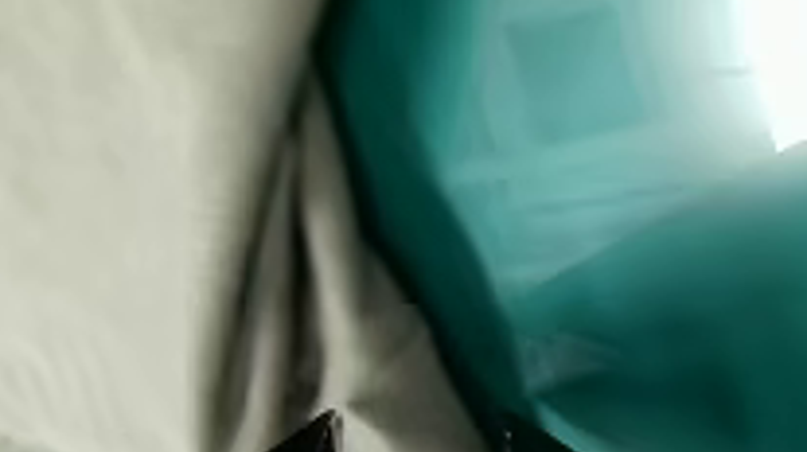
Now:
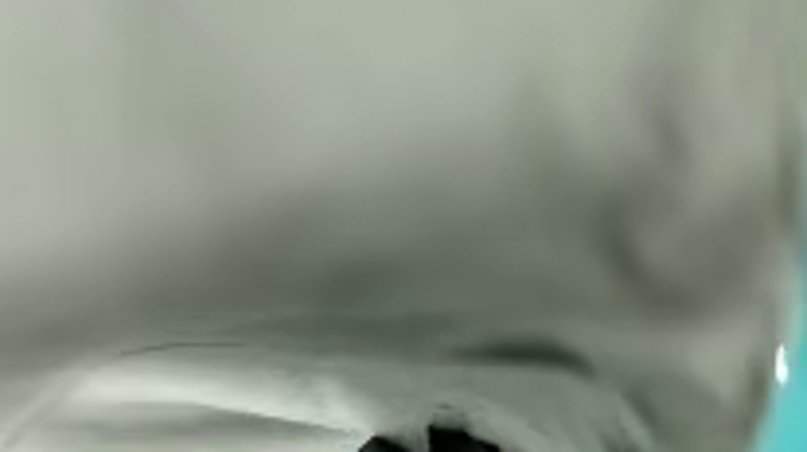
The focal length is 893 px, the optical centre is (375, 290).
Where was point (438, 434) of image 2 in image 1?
on the gripper
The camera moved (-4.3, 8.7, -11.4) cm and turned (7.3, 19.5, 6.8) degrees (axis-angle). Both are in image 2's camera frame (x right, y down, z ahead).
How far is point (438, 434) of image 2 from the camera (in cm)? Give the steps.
Same point in image 1: it moves with the camera, so can't triangulate
Estimated depth: about 15.5 cm
